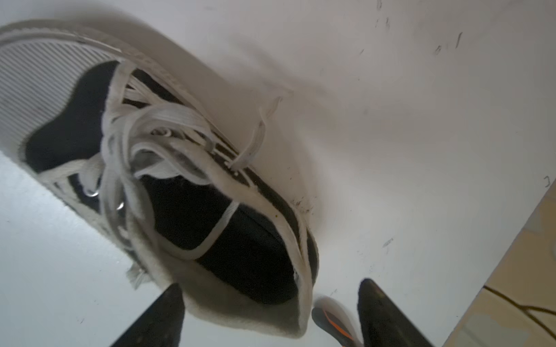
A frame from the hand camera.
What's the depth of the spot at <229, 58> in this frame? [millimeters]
176 mm.
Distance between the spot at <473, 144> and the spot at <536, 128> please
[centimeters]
9.9 cm.
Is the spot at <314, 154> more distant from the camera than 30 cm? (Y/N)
N.
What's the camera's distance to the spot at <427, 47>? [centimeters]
23.2 cm.
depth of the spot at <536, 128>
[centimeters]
30.2 cm.
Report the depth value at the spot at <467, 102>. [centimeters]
26.3 cm.
